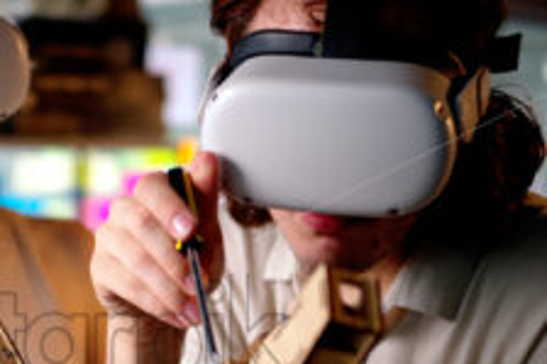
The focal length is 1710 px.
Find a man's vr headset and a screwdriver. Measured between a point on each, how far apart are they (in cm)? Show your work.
Man's vr headset: at (343, 120), depth ≈ 116.9 cm
Screwdriver: at (194, 260), depth ≈ 122.4 cm
Offset in the image plane ≈ 13.6 cm
Depth offset = 122.4 − 116.9 = 5.5 cm
Distance = √(offset in the image plane² + depth offset²) = √(13.6² + 5.5²) = 14.7 cm
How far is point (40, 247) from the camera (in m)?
1.624
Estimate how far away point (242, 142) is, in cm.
119.8
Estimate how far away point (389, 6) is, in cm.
119.3
